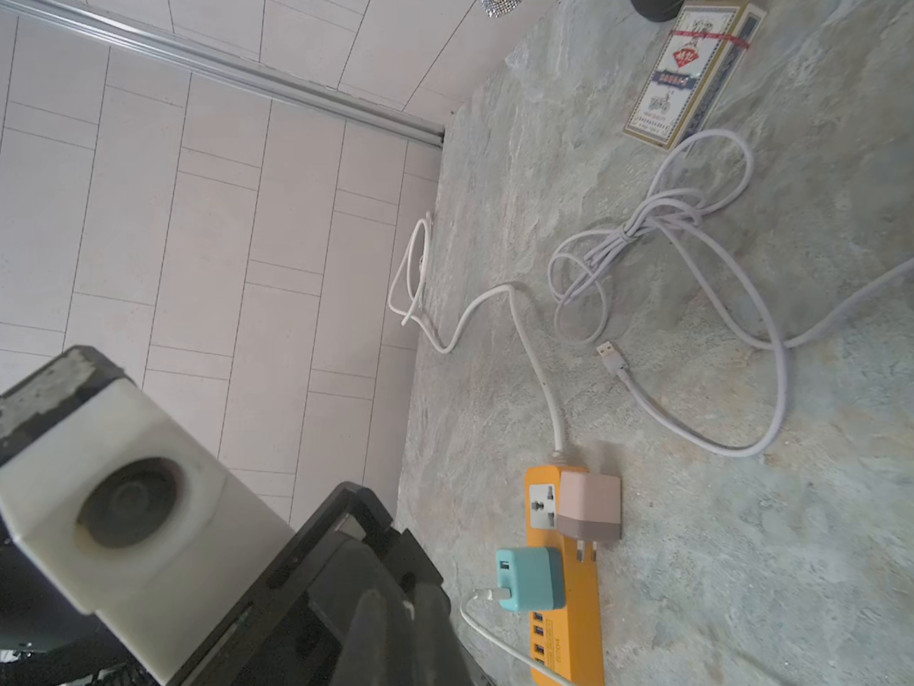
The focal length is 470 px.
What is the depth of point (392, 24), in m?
0.643
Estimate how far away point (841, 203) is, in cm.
25.4
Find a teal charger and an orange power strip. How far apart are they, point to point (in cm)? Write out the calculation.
Teal charger: pixel (528, 566), depth ≈ 36.1 cm
Orange power strip: pixel (566, 631), depth ≈ 35.8 cm
Gap across the image ≈ 5.3 cm
Depth gap = 36.1 − 35.8 = 0.3 cm
Total distance = √(gap across the image² + depth gap²) = √(5.3² + 0.3²) = 5.3 cm
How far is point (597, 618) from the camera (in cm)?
36.7
